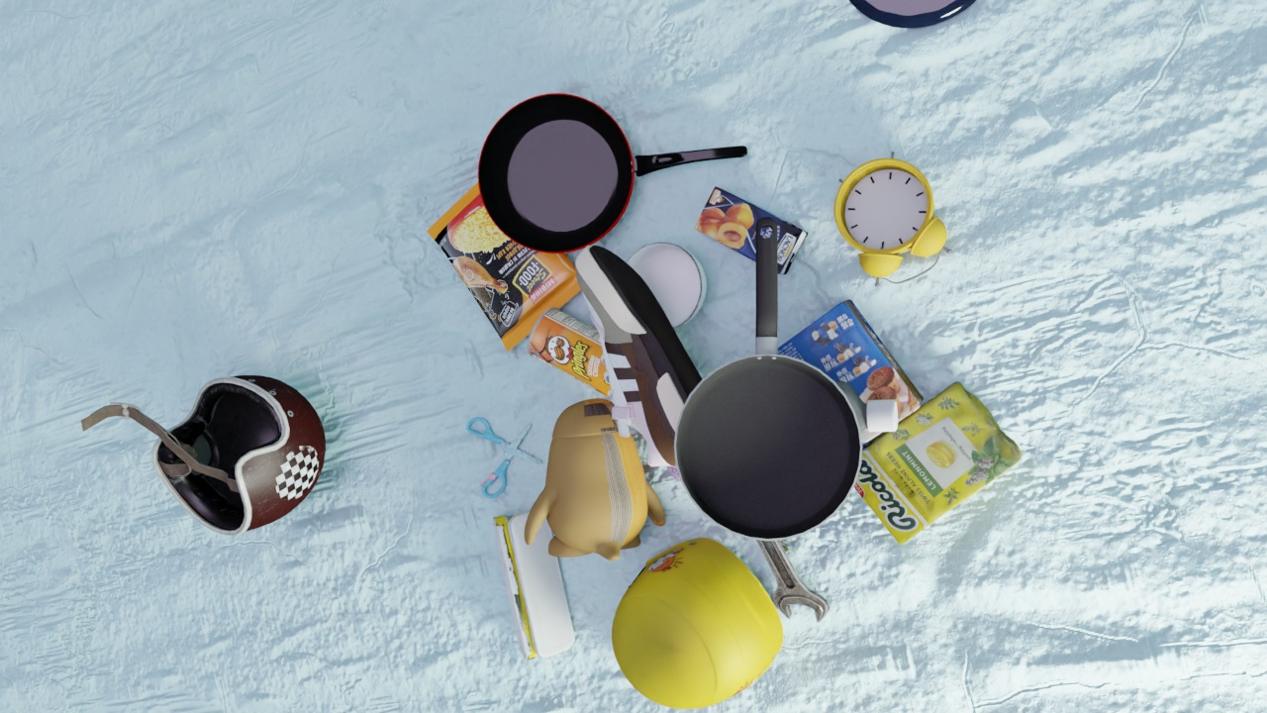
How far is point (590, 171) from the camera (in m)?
1.166
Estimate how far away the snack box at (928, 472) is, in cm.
108.6
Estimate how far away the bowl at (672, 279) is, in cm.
118.4
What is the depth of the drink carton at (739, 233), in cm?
114.9
